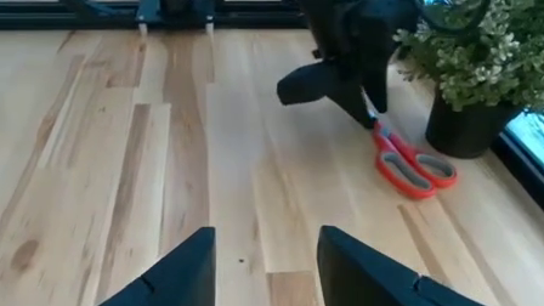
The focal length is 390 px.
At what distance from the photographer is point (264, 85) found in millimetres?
527

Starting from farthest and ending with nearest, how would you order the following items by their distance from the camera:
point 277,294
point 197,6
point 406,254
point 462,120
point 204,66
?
1. point 197,6
2. point 204,66
3. point 462,120
4. point 406,254
5. point 277,294

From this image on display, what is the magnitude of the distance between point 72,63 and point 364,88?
0.392m

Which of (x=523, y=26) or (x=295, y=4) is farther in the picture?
(x=295, y=4)

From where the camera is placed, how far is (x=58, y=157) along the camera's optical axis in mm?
387

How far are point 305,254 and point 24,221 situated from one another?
0.246 metres

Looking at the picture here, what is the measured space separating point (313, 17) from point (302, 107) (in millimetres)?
112

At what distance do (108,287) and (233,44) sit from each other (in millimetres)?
429

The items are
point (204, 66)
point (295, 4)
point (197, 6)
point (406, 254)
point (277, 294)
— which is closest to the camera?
point (277, 294)

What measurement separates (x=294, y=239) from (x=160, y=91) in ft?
0.894

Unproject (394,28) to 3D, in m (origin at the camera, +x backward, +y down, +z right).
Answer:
(-0.406, -0.122, 0.119)

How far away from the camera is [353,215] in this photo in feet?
1.203

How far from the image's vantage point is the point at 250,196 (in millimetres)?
373

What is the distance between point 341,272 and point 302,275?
23.7cm

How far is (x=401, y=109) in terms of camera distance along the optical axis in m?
0.510

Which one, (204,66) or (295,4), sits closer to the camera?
(204,66)

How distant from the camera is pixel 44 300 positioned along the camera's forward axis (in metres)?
0.270

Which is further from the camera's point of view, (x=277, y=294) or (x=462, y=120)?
(x=462, y=120)

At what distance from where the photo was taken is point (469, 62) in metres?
0.340

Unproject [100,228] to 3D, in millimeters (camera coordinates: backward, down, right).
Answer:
(-325, 66, -149)

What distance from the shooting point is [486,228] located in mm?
370

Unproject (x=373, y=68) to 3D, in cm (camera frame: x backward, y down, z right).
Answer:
(-44.8, -9.2, 10.9)

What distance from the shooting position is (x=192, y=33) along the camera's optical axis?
2.069 ft
